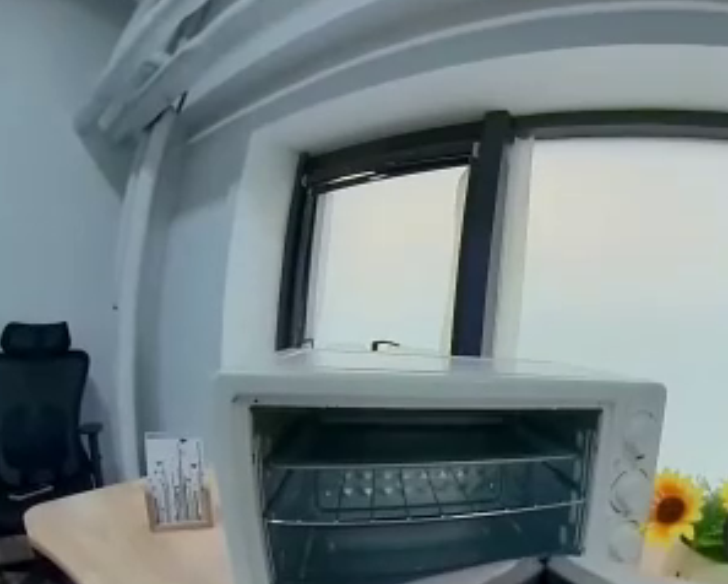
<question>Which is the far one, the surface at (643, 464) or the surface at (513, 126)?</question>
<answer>the surface at (513, 126)</answer>
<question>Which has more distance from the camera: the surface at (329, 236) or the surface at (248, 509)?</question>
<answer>the surface at (329, 236)</answer>
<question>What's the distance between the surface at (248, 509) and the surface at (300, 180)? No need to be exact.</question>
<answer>approximately 1609 mm</answer>
